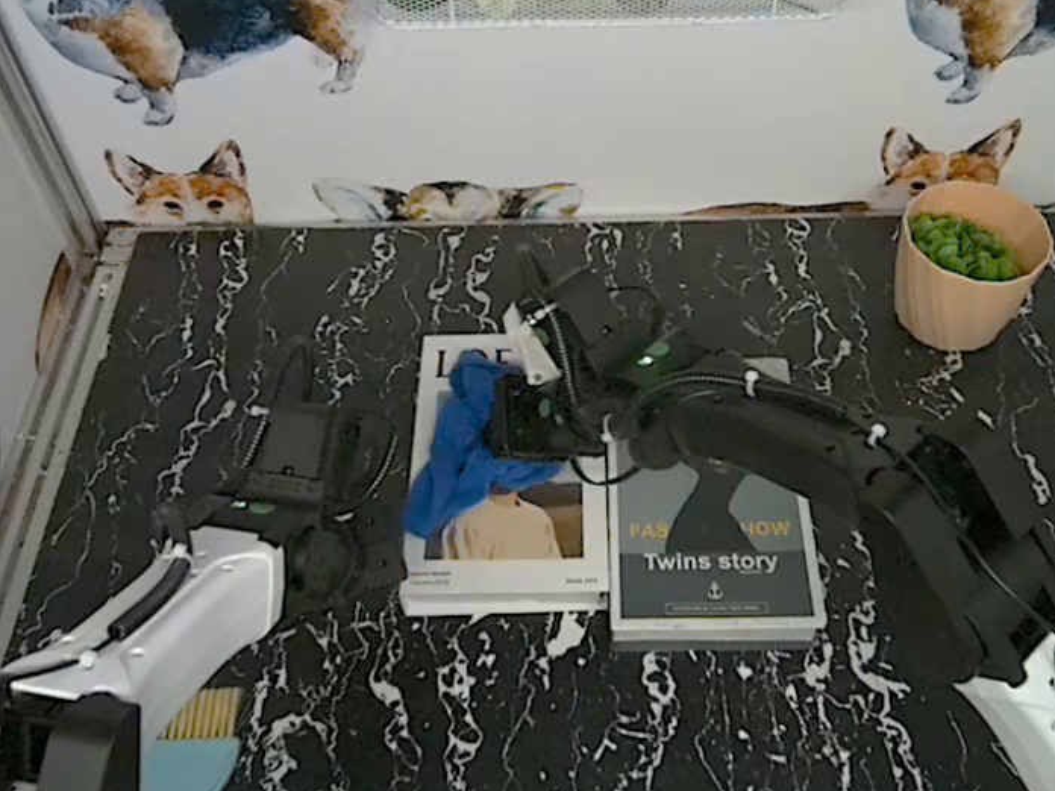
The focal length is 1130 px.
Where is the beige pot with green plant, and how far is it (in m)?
(970, 256), 1.053 m
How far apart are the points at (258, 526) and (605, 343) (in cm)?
28.7
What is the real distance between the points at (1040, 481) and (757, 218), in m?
0.412
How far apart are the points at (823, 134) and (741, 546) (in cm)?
48.4
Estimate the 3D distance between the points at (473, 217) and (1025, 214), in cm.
57.6
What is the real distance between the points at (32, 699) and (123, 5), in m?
0.767
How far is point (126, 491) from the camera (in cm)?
103.5
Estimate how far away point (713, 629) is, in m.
0.901
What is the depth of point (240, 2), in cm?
106.6
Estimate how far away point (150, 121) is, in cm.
116.8
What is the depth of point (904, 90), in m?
1.149
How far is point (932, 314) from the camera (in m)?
1.081
